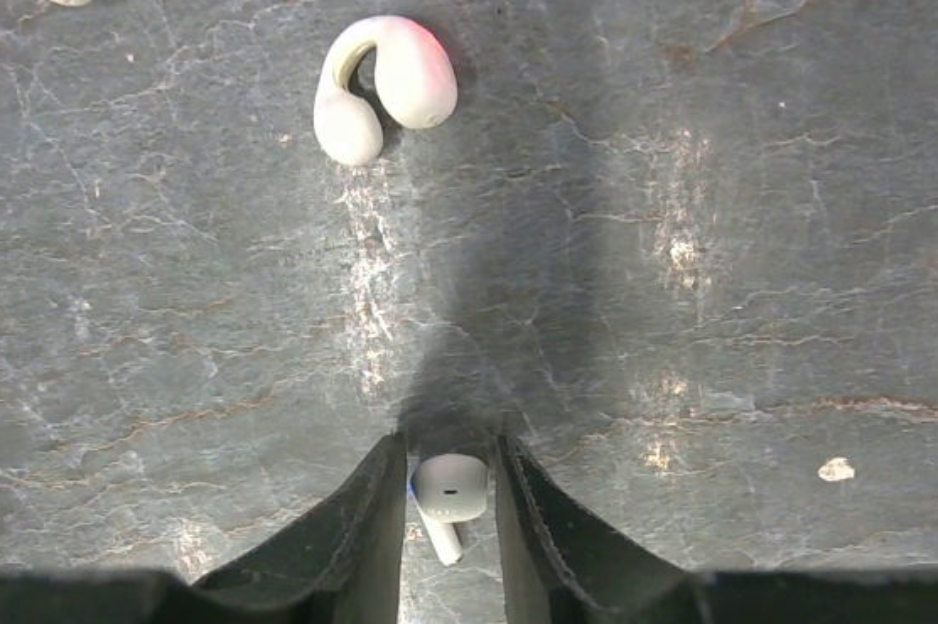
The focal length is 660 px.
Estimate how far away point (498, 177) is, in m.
0.129
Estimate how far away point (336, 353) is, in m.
0.148
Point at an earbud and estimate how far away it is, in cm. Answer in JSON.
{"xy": [415, 75], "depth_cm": 11.1}
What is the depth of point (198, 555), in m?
0.178
